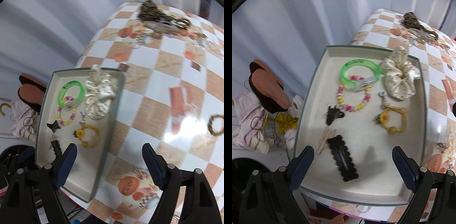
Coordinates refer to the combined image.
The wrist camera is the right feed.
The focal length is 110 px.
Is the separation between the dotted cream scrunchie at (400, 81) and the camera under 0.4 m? Yes.
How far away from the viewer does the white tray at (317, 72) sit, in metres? 0.198
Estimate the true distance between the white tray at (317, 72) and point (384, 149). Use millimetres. 190
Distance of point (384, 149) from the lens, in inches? 6.4
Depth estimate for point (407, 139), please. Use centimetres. 16.2
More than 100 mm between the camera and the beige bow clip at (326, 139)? Yes.
